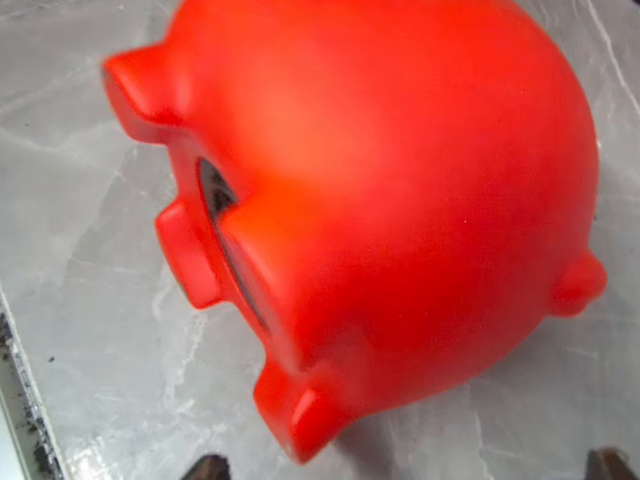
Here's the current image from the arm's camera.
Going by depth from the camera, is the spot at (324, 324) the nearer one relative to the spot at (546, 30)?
Yes

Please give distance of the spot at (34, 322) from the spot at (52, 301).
0.008m

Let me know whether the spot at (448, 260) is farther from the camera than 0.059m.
Yes

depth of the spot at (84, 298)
0.199m

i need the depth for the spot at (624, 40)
0.215m

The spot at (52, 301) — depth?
0.200m

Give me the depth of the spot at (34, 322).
0.198m

